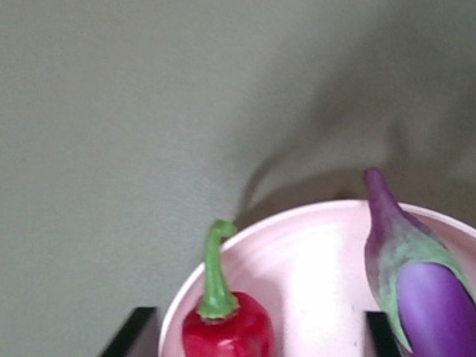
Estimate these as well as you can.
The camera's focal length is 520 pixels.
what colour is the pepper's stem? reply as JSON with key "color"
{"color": "green"}
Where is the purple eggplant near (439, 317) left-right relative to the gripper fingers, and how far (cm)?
right by 7
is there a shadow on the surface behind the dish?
Yes, there is.
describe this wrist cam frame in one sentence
A pink dish holding a red pepper and a purple eggplant sits on a plain grey surface, with dark gripper tips just visible at the bottom edge.
